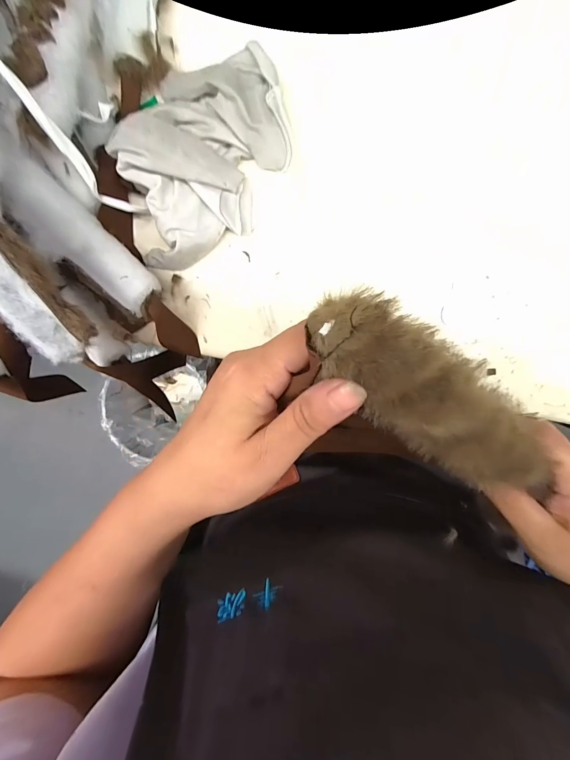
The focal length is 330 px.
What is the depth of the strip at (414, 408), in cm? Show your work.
Endpoints: (317, 305), (548, 496)
True size ~ 14.6 cm
Apparent size = sqrt((548 - 317)**2 + (496 - 305)**2) = 300 px
Depth = focal length * true size / apparent size = 330 * 14.6 / 300 = 16.1 cm
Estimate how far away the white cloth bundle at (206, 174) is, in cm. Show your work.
Endpoints: (177, 71), (235, 233)
True size ~ 12.4 cm
Apparent size = sqrt((235 - 177)**2 + (233 - 71)**2) = 172 px
Depth = focal length * true size / apparent size = 330 * 12.4 / 172 = 23.8 cm
